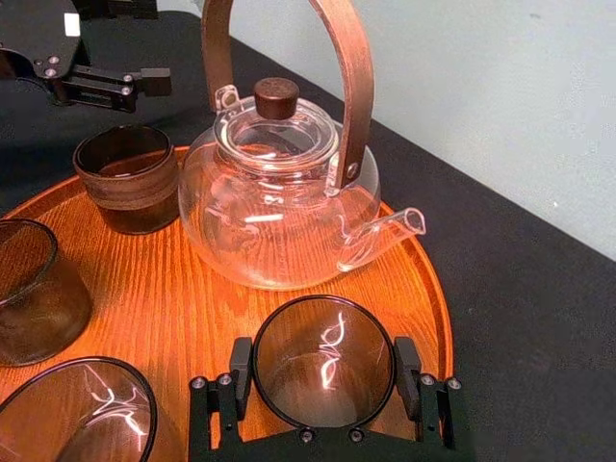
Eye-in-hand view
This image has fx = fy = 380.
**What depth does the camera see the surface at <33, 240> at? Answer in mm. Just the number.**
234

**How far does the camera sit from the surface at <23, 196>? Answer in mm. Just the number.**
336

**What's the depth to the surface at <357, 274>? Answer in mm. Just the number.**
284

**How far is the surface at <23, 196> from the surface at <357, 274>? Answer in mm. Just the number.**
303

